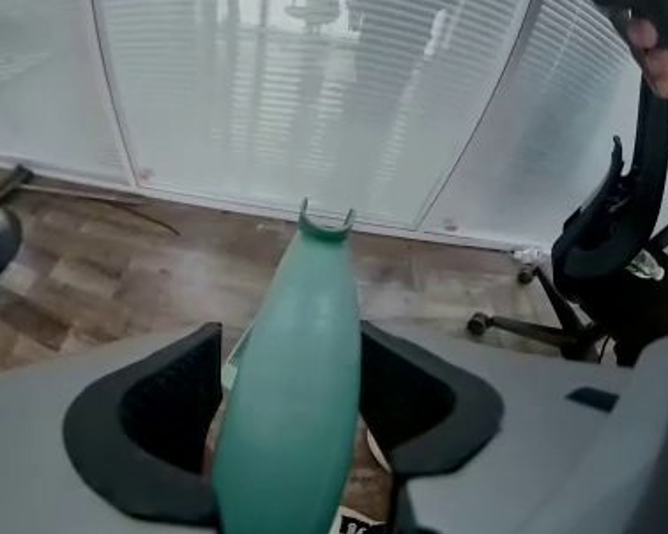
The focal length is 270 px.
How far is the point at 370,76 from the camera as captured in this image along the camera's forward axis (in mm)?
556

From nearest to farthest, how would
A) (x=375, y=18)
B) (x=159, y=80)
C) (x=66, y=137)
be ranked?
(x=375, y=18) < (x=159, y=80) < (x=66, y=137)

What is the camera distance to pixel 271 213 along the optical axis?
35.95 inches

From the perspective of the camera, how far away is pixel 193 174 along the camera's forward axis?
78.7 centimetres

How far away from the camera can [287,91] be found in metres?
0.575

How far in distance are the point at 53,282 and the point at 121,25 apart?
782 millimetres

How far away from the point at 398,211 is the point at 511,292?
575 mm

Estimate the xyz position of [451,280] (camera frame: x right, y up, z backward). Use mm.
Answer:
(431, -60, -994)

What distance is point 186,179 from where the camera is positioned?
80.5 centimetres

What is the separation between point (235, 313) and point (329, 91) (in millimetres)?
651

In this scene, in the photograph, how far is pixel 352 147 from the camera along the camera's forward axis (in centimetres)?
73.2

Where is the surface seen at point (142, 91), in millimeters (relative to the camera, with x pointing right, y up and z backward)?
(-538, 476, -518)

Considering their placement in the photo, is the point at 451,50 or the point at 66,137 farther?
the point at 66,137

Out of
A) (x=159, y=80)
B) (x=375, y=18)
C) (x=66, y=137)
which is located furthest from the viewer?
(x=66, y=137)

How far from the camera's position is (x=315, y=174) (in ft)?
2.652

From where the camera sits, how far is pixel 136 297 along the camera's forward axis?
0.647 m

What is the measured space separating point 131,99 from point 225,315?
0.698 meters

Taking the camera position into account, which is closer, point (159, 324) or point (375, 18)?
point (375, 18)

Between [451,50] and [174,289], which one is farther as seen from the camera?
[174,289]

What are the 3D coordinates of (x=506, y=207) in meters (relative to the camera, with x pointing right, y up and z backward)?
(0.677, 0.196, -0.969)

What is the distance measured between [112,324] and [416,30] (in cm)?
107.9

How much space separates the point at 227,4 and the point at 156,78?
0.961ft

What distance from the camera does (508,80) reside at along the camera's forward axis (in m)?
0.560
